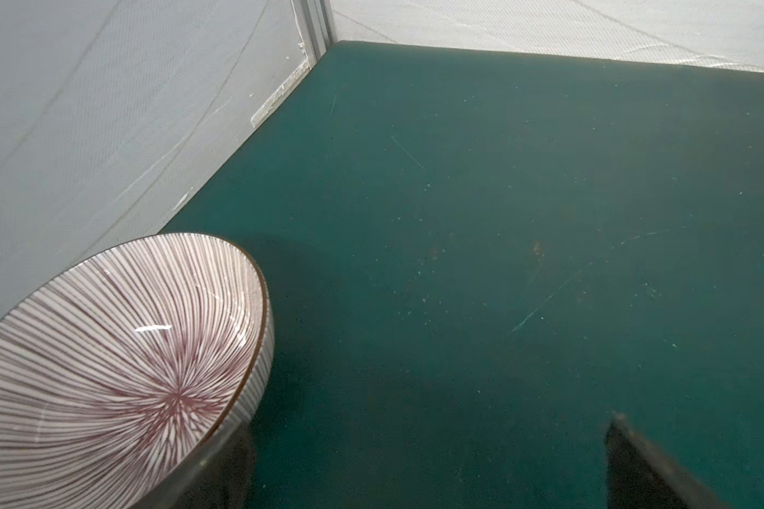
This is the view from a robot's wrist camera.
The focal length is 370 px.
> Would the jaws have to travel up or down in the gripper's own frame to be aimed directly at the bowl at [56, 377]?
Move the gripper down.
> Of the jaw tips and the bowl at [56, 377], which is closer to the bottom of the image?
The jaw tips are closer to the bottom edge than the bowl at [56, 377].
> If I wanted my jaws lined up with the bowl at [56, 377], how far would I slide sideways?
About 16.5 centimetres left.
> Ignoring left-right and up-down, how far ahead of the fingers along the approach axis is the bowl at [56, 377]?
That'd be 5.5 centimetres.
